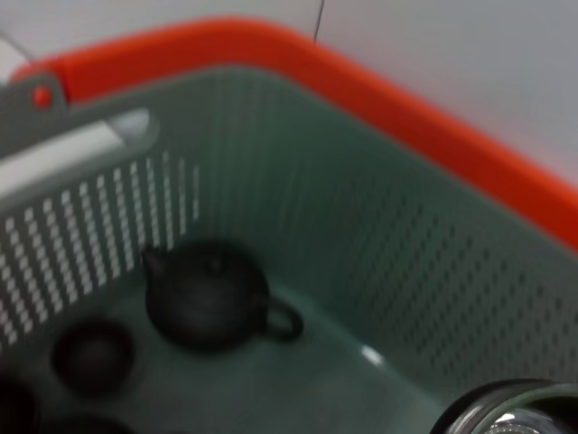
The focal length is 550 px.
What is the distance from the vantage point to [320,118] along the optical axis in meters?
0.307

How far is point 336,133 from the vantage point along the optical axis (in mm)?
305

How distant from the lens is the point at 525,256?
27.0 centimetres

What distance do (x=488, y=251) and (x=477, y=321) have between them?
2.06 inches

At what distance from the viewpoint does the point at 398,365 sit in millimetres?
382

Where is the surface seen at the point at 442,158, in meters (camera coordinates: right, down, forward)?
(0.073, -0.030, 0.272)

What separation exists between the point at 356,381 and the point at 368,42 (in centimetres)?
22.1

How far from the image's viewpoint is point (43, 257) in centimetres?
30.1

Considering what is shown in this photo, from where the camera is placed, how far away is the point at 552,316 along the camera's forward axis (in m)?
0.280

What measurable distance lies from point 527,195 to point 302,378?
0.640 feet

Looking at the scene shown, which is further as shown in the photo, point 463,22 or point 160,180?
point 160,180

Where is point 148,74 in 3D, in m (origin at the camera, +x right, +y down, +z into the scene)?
(-0.074, -0.073, 0.278)

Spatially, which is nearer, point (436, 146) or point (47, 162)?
point (436, 146)

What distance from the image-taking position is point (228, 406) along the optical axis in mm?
350

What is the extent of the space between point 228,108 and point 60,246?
122 millimetres

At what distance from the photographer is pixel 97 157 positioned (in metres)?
0.298

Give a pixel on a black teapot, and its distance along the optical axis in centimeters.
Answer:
[209,294], 34.2 centimeters

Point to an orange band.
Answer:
[379,90]

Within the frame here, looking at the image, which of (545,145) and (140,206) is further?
(140,206)
